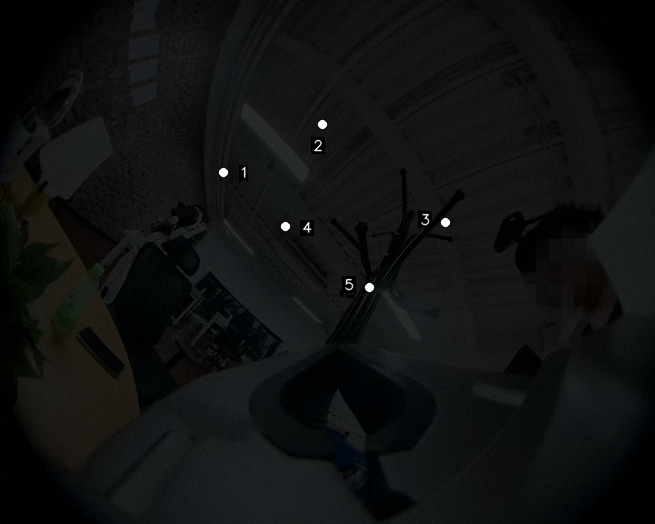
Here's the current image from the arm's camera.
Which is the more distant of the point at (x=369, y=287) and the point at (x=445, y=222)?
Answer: The point at (x=445, y=222).
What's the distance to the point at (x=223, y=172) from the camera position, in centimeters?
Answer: 232 centimeters.
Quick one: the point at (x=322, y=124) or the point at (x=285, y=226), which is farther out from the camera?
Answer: The point at (x=285, y=226).
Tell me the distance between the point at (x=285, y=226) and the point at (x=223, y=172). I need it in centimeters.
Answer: 168 centimeters.
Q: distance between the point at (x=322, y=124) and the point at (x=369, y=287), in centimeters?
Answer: 209 centimeters.
